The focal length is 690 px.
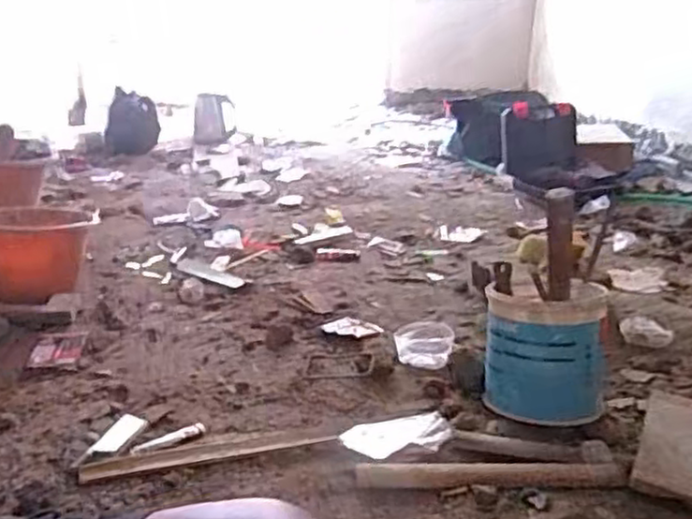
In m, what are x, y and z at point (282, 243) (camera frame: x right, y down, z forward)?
(-0.169, -0.043, 1.827)

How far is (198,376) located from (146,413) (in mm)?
131

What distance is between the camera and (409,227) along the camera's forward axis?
203.7 centimetres

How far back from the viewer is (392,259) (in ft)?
5.853

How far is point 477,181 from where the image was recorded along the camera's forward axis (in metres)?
2.390

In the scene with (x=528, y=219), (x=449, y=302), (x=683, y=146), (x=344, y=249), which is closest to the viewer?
(x=449, y=302)

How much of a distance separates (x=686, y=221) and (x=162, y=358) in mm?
1506

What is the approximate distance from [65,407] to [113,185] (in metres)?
1.422

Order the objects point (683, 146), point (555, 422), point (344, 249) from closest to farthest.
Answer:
point (555, 422), point (344, 249), point (683, 146)

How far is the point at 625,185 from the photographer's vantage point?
225.8 cm

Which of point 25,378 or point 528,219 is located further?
point 528,219

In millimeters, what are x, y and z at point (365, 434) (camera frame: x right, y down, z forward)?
(28, 256, 1018)

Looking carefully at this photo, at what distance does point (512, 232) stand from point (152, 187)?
1162mm

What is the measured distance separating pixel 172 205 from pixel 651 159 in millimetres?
1679

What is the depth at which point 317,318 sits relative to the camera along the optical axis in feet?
4.527

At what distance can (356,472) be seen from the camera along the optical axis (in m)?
0.936

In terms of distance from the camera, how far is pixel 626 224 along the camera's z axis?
6.347 ft

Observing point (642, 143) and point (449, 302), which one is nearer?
point (449, 302)

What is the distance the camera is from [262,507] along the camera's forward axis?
35.2 cm

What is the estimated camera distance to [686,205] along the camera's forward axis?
6.832 feet

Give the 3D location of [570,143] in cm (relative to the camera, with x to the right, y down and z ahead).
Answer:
(77.3, -39.9, 243.9)

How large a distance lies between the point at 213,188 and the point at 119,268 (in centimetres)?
73.8

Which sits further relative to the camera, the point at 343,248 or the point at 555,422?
the point at 343,248
